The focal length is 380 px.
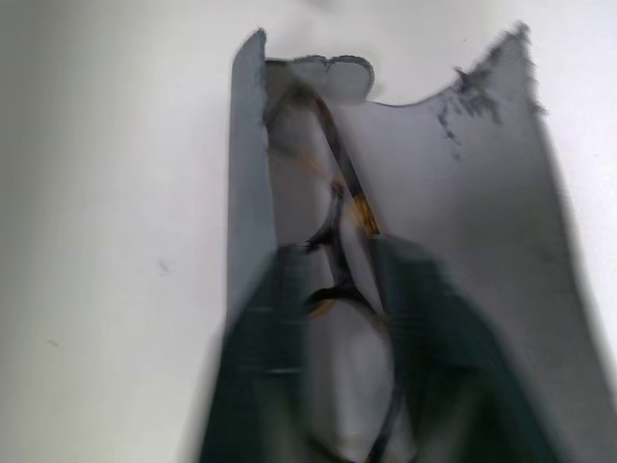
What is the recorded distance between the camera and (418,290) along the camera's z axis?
0.07 meters

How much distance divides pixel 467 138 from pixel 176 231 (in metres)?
0.12

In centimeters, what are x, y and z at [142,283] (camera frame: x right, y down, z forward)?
(-5.5, 1.8, 12.9)

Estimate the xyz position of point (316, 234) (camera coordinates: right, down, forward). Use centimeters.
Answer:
(0.5, 0.1, 13.0)

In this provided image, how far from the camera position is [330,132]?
0.14m

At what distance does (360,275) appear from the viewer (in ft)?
0.41

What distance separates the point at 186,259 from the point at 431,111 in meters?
0.11

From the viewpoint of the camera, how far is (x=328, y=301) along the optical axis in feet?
0.40

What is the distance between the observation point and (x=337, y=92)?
15.3 cm

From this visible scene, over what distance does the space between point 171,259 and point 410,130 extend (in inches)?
4.07

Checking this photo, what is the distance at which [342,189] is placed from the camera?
13.7 centimetres

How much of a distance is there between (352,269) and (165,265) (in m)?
0.06

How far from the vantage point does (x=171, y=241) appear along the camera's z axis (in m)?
0.13

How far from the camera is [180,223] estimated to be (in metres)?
0.14

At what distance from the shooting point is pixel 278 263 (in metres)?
0.08

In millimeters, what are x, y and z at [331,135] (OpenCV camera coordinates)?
(10, -36, 144)
